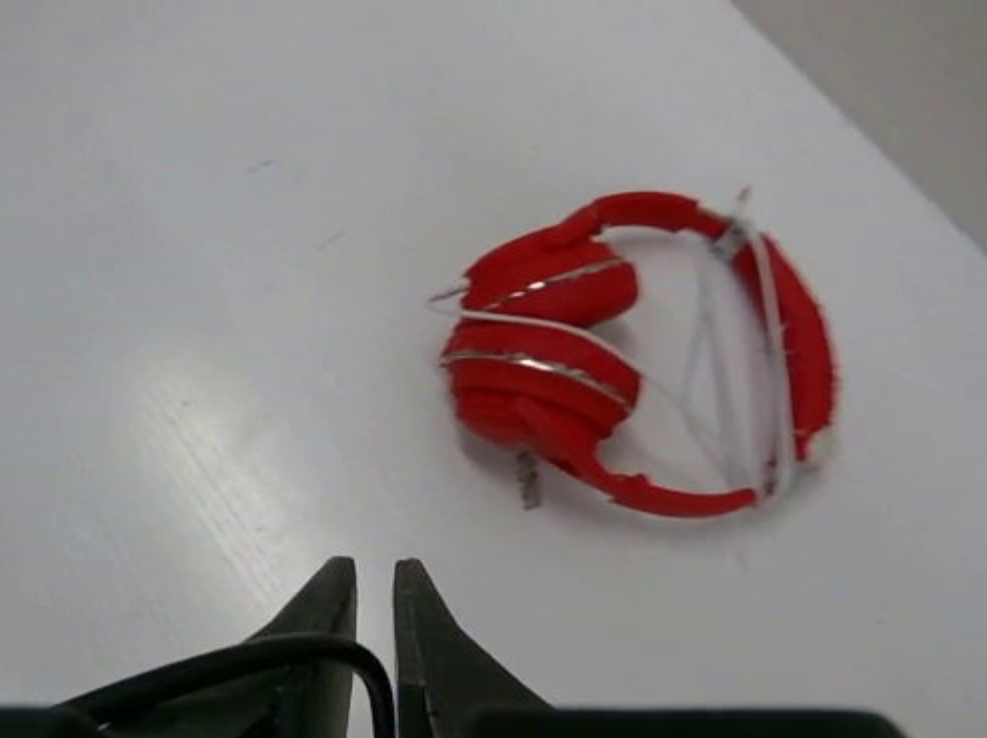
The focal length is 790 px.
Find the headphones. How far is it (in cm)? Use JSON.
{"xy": [539, 385], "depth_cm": 34.1}
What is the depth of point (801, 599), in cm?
39.0
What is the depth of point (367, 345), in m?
0.421
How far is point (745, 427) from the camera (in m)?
0.416
